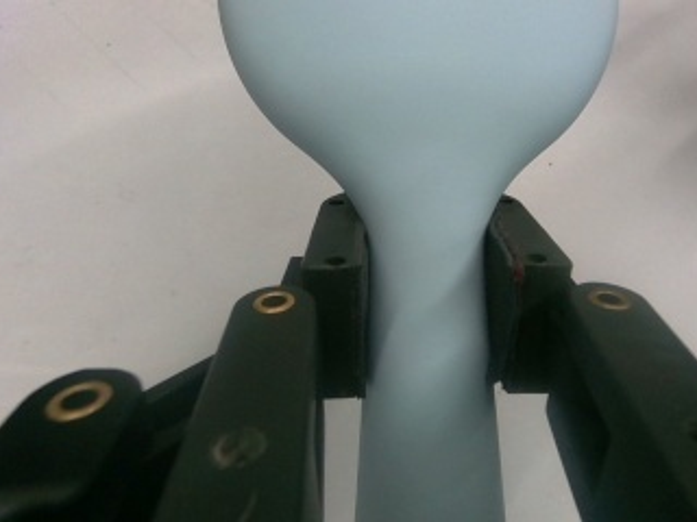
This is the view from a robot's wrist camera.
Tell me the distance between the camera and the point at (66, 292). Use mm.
169
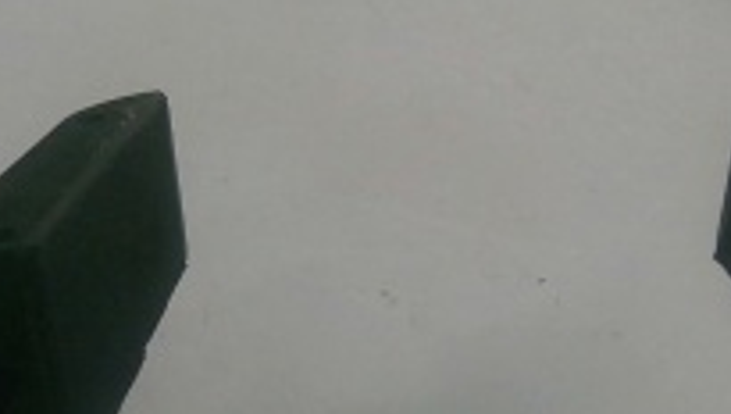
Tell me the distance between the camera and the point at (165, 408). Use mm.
162
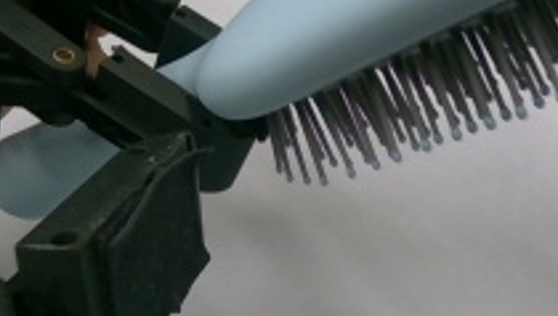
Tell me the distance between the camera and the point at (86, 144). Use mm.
176
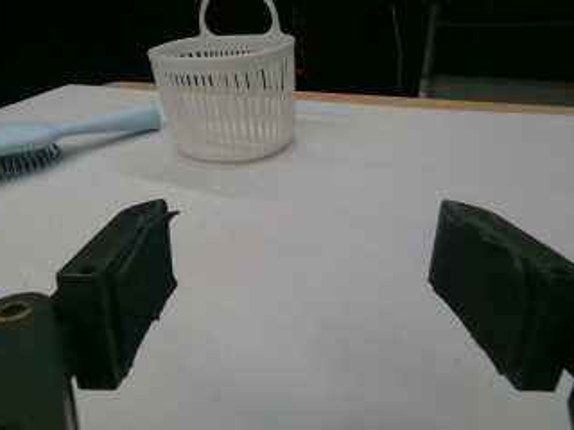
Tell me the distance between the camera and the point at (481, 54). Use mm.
1470
